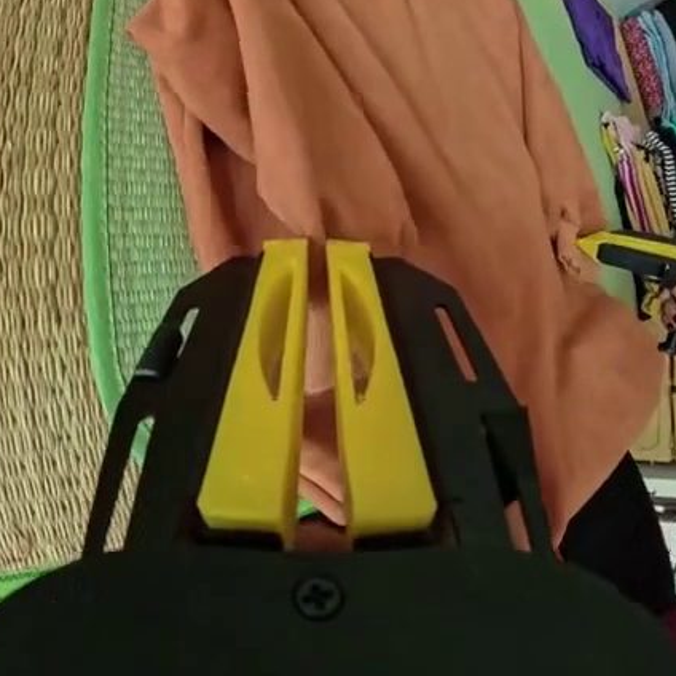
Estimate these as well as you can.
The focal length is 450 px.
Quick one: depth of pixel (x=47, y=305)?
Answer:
The camera is 230 mm from pixel (x=47, y=305).
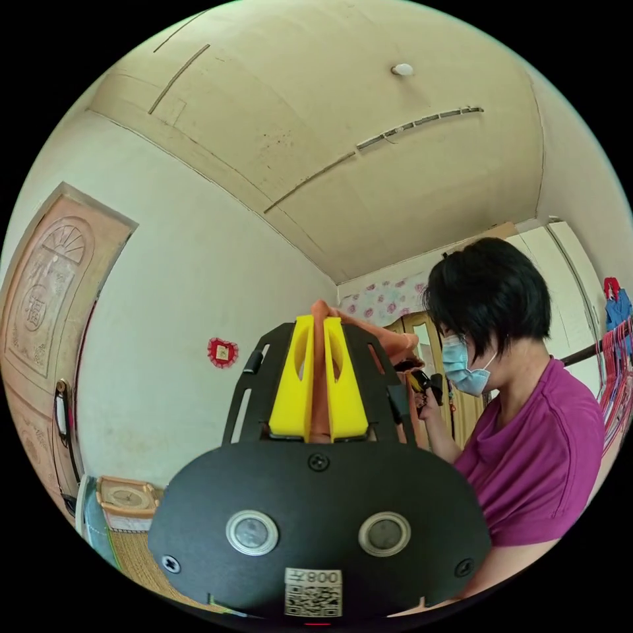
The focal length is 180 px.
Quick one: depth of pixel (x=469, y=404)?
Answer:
The camera is 1633 mm from pixel (x=469, y=404).
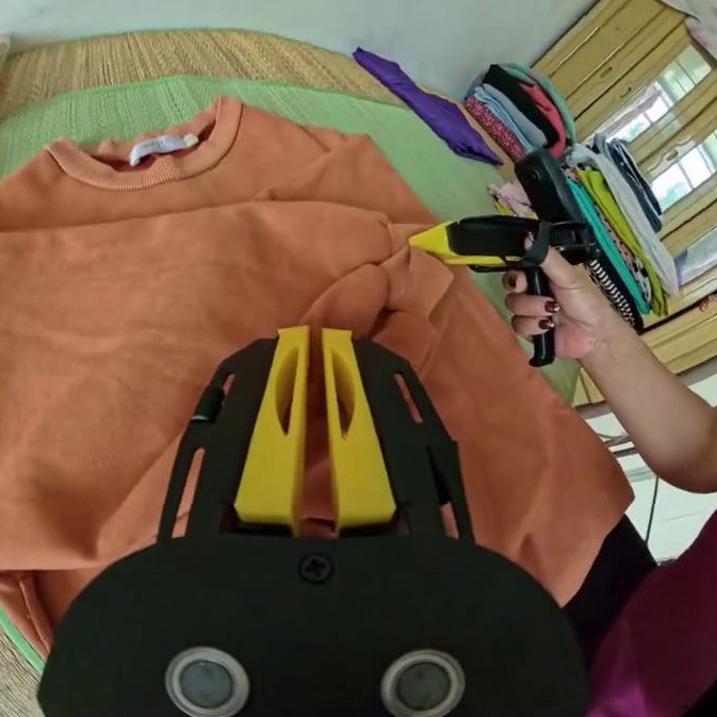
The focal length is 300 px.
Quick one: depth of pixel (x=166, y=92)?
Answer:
The camera is 272 mm from pixel (x=166, y=92).
